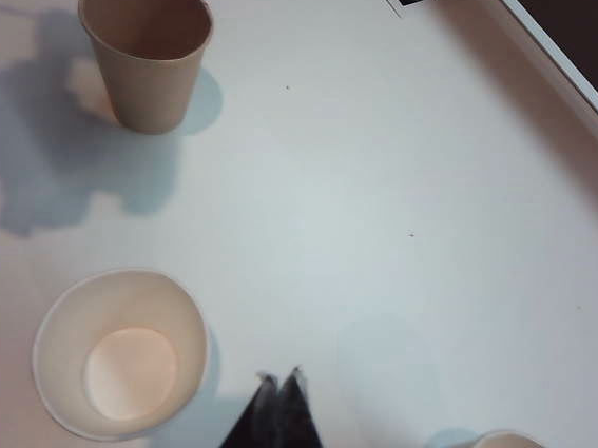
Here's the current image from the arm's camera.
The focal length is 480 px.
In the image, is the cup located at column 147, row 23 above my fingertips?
Yes.
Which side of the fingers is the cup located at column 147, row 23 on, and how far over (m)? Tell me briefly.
Measured left/right from the fingertips, the cup located at column 147, row 23 sits 0.119 meters left.
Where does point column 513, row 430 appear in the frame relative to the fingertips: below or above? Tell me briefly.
Point column 513, row 430 appears below the fingertips in the frame.
